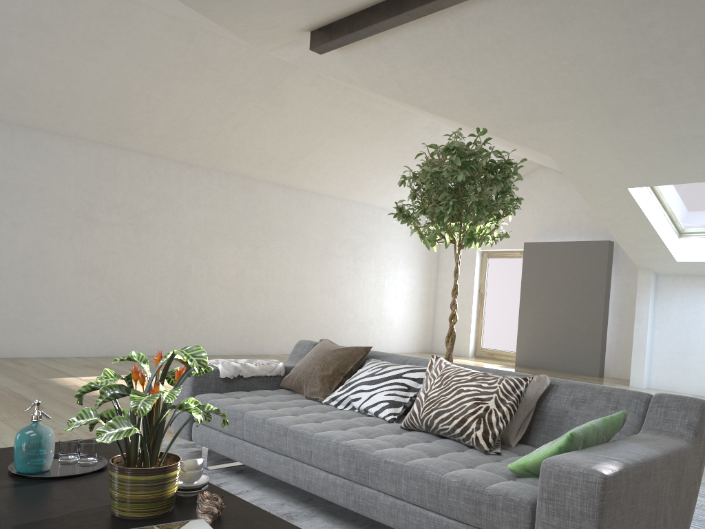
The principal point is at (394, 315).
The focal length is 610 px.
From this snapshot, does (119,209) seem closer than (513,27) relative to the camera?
No

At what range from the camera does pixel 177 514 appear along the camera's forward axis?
174 cm

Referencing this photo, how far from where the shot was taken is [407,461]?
2.22 metres

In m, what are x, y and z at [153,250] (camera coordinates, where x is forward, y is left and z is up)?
(8.51, 3.35, 0.90)

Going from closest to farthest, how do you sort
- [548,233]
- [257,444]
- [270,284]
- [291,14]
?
[257,444], [291,14], [270,284], [548,233]

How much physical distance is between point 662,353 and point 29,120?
8776 millimetres

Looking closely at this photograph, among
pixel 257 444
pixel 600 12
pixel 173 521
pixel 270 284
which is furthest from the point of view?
pixel 270 284

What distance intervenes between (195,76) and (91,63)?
1.08 meters

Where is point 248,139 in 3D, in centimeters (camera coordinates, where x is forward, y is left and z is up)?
(849, 204, 244)

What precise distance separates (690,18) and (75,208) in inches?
279

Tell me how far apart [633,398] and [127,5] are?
19.5 feet

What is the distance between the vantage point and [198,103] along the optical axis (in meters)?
7.52

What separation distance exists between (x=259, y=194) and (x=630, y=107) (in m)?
5.84

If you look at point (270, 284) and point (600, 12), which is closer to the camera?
point (600, 12)

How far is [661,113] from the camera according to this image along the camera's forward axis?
5.73m

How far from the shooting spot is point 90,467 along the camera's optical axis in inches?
83.3

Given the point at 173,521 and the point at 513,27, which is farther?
the point at 513,27

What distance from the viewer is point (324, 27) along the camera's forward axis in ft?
19.8

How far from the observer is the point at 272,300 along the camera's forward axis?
997 centimetres

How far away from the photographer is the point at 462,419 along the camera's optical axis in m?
2.47

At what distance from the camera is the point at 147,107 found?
7406 mm

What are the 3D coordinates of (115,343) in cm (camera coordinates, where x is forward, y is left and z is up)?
(821, 376, -38)

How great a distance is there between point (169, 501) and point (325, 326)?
9.09 metres
